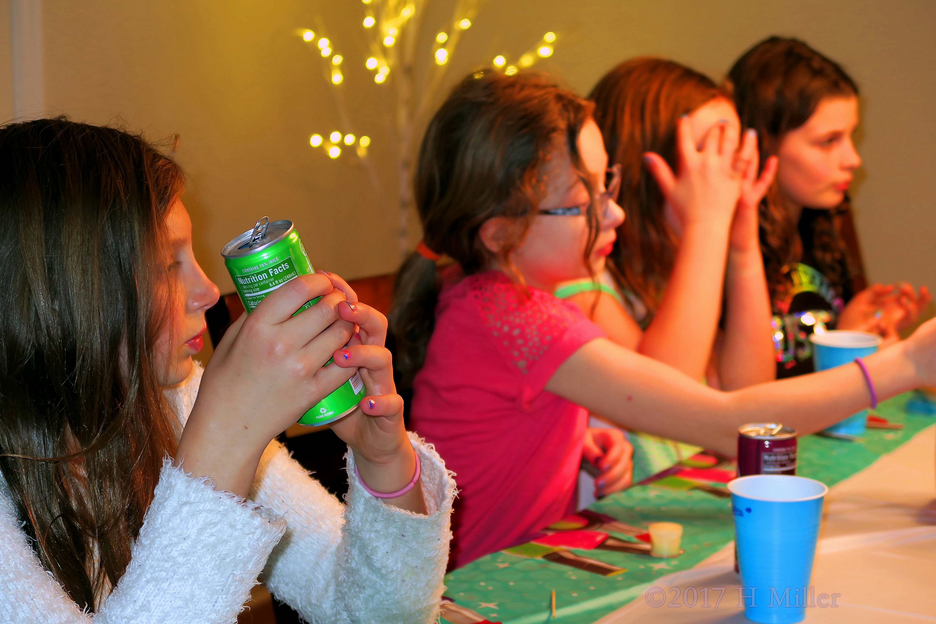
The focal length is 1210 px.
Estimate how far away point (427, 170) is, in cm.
133.3
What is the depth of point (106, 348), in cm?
80.4
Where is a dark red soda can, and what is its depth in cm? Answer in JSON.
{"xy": [765, 453], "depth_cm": 94.5}
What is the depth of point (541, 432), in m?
1.292
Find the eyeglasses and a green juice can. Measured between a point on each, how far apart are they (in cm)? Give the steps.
Eyeglasses: at (598, 199), depth ≈ 130.0 cm
Green juice can: at (270, 273), depth ≈ 77.2 cm
Difference in the image plane ≈ 28.3 cm
Depth difference = 130.0 - 77.2 = 52.8 cm
Distance = √(difference in the image plane² + depth difference²) = √(28.3² + 52.8²) = 59.9 cm
